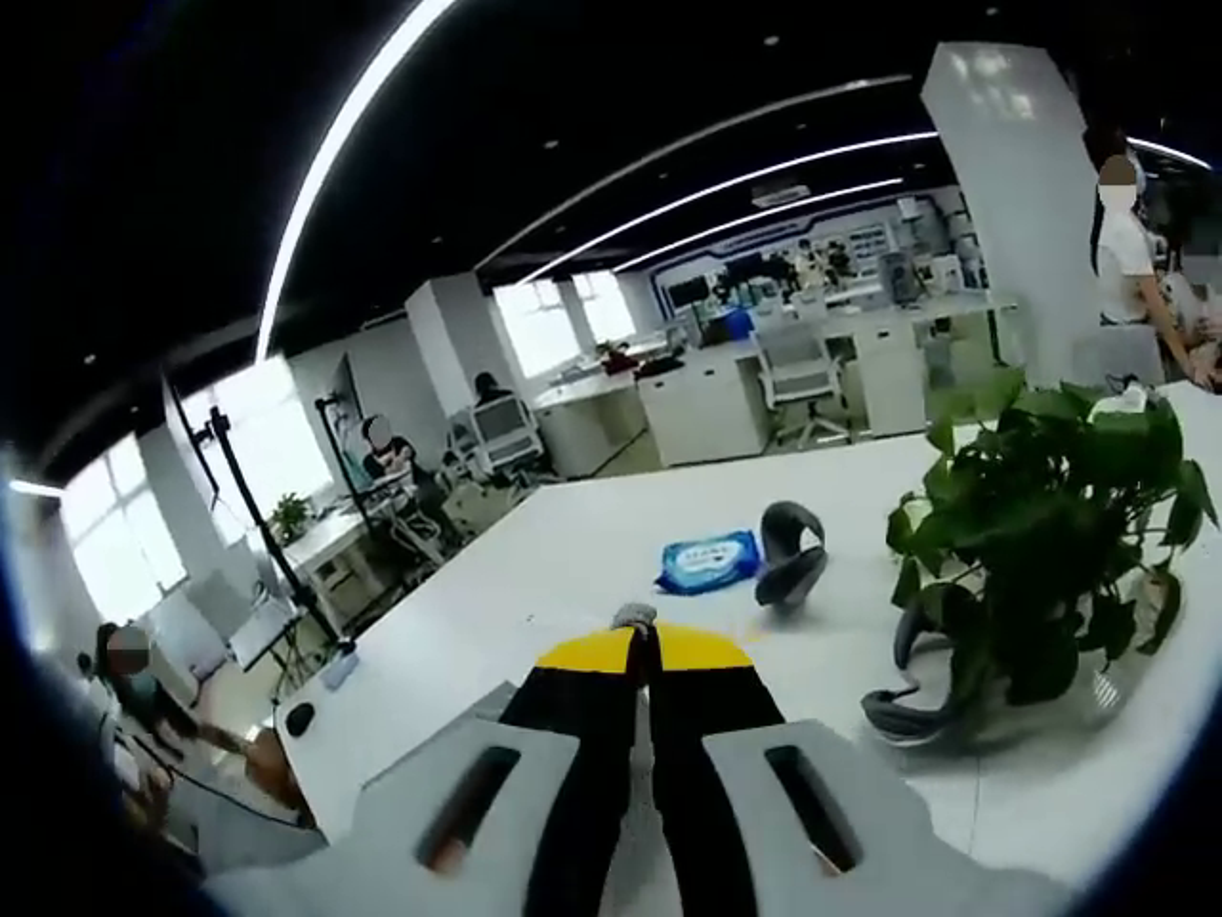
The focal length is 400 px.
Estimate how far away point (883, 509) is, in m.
0.615
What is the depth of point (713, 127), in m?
2.786
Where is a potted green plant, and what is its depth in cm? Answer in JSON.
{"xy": [291, 516], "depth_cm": 226.4}
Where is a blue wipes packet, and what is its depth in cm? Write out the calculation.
Location: (707, 564)
Edges: (661, 573), (759, 554)
Apparent size = sqrt((759 - 661)**2 + (573 - 554)**2) = 100 px
Actual size ~ 16.6 cm
Distance from the camera = focal length * actual size / apparent size = 400 * 16.6 / 100 = 66.4 cm
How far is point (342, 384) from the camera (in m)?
1.653
